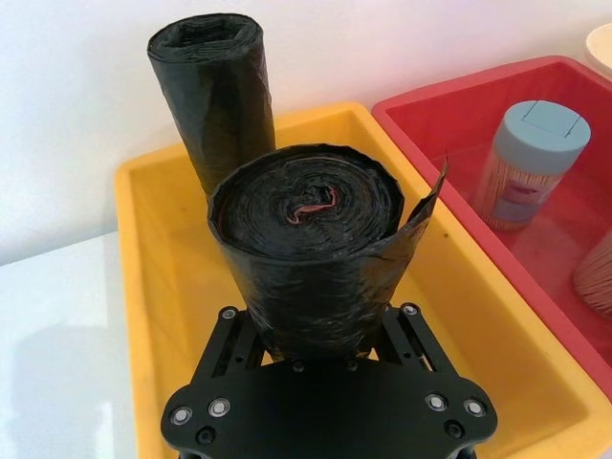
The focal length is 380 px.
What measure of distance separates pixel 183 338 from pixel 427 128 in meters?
0.237

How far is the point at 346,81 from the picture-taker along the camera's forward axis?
28.8 cm

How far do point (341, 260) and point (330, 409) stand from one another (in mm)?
47

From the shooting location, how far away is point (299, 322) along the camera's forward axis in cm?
10.8

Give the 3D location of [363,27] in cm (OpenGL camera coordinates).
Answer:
(4.1, 14.2, -26.1)

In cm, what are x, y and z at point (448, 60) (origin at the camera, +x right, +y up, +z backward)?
(12.1, 14.3, -31.4)

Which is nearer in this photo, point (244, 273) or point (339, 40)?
point (244, 273)

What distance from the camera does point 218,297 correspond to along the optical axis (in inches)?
10.24

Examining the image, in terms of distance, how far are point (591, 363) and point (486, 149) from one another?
224 millimetres

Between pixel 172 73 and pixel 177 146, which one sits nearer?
pixel 172 73

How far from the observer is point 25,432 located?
217mm

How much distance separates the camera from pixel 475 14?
294mm

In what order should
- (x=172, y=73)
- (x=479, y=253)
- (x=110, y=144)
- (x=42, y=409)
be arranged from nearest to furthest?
(x=172, y=73) < (x=479, y=253) < (x=42, y=409) < (x=110, y=144)

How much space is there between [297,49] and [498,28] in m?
0.183

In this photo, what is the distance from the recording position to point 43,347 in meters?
0.248

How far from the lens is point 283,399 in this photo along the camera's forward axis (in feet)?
0.356

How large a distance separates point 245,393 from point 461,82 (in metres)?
0.275

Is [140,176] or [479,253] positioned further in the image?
[140,176]

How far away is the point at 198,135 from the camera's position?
0.174 metres

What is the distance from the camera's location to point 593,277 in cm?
22.7

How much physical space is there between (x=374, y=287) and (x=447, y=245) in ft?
0.400

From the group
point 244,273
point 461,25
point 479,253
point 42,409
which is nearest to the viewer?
point 244,273

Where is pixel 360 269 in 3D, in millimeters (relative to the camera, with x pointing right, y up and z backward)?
(13, -9, -91)
